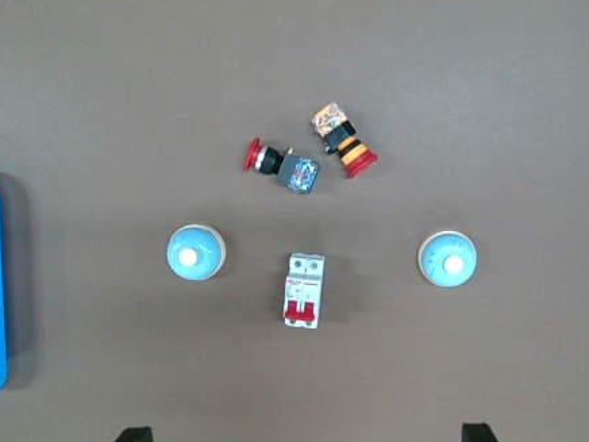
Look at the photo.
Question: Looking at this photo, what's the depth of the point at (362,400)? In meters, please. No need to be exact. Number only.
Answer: 0.62

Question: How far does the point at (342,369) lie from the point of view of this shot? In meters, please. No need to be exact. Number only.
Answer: 0.61

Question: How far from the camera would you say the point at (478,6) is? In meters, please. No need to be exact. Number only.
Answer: 0.55

